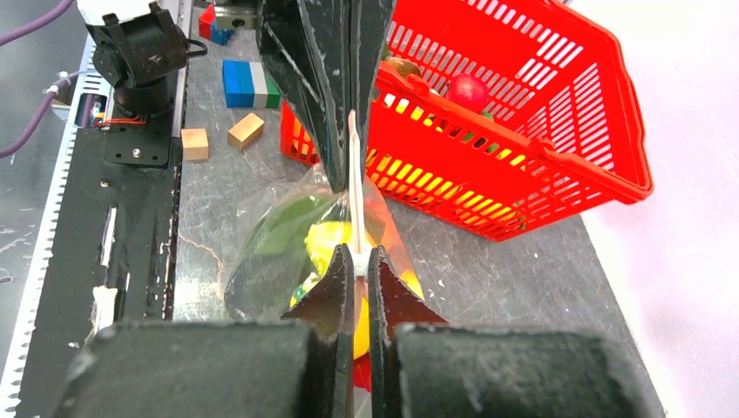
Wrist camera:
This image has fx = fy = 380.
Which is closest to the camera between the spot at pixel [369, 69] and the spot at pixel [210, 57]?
the spot at pixel [369, 69]

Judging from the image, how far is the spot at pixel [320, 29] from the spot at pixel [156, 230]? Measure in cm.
about 39.7 centimeters

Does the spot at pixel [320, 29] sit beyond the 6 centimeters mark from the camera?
yes

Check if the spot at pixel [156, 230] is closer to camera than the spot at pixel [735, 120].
yes

